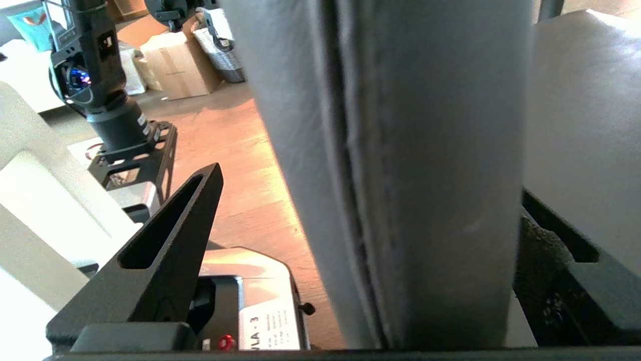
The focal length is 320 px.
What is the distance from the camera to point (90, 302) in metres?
0.07

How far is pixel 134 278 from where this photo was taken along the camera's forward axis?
7.8 centimetres

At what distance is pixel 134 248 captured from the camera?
9.0 centimetres

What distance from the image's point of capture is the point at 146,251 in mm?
92
